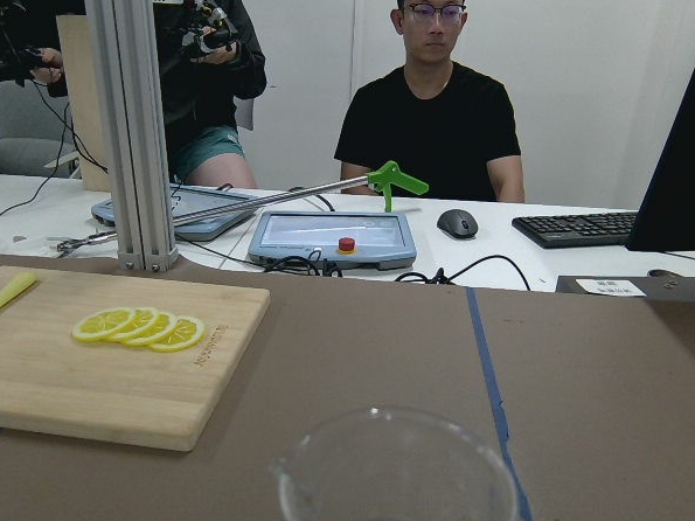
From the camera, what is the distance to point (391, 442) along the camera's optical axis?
0.272 meters

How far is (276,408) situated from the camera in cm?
45.2

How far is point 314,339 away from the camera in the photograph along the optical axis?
55.0 cm

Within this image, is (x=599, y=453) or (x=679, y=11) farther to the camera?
(x=679, y=11)

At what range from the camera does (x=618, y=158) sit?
2.496 metres

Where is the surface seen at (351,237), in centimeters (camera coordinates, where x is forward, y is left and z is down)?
(101.2, -0.6, -4.3)

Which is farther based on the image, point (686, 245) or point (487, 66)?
point (487, 66)

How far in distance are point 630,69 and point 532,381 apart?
231.9 cm

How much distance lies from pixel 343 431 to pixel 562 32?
8.084 ft

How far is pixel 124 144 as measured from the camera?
604 mm

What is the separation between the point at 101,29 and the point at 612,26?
2.328 m

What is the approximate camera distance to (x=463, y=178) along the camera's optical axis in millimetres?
1518

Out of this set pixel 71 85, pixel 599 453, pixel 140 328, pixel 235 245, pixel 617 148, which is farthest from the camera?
pixel 617 148

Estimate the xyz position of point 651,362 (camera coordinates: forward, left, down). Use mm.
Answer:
(535, -299, 101)

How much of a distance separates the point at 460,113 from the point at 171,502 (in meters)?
1.329

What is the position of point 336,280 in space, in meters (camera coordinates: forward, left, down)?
(0.674, 0.013, 0.026)

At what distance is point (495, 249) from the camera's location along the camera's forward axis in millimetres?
1055

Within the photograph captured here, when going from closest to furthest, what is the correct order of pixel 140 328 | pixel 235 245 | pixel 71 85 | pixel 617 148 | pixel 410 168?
pixel 140 328
pixel 235 245
pixel 71 85
pixel 410 168
pixel 617 148

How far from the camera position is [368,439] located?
0.899ft

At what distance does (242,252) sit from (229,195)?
247 millimetres

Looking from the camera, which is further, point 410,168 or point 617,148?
point 617,148

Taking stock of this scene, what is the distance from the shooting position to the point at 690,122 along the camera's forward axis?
618 millimetres

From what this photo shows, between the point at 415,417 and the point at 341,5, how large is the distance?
2334mm
